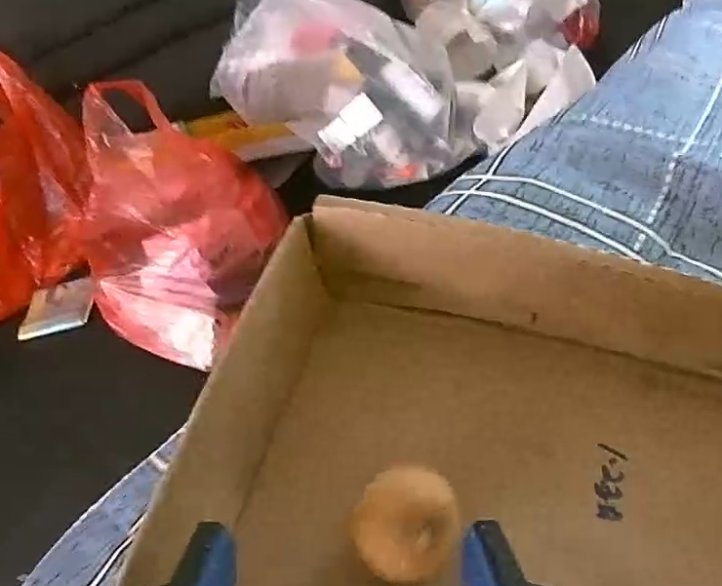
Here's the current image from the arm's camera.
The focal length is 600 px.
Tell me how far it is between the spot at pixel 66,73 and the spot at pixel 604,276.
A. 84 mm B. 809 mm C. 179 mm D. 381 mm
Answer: B. 809 mm
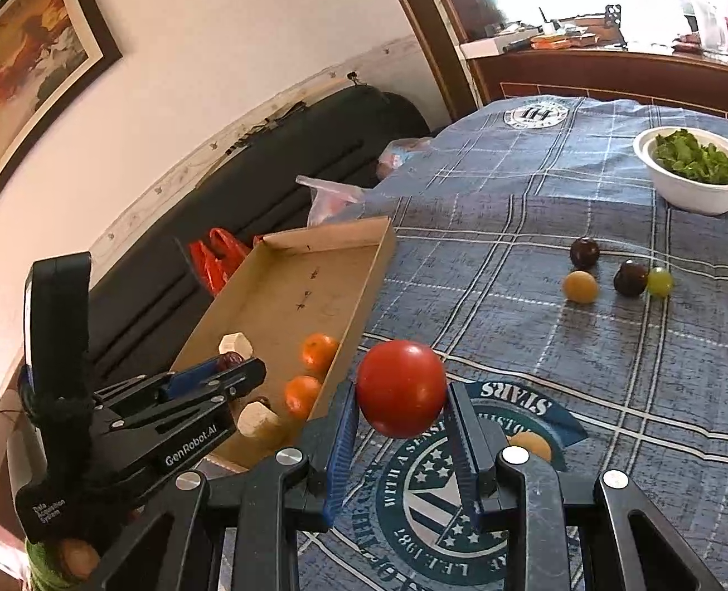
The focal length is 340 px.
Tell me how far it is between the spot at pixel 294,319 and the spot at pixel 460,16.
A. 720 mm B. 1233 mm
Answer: B. 1233 mm
